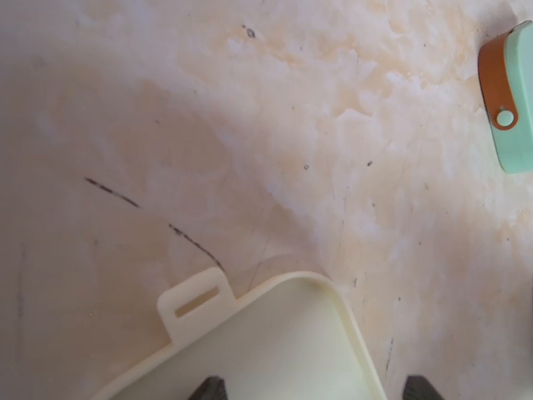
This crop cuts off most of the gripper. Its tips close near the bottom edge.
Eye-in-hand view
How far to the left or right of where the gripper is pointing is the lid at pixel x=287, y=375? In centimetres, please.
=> left: 1.0 cm
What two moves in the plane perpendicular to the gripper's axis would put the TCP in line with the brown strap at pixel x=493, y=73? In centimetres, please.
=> right: 13.6 cm, up: 7.6 cm
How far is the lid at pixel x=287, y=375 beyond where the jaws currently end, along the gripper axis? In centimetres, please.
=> 1.7 cm
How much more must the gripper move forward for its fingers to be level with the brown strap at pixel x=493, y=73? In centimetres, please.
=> 18.9 cm
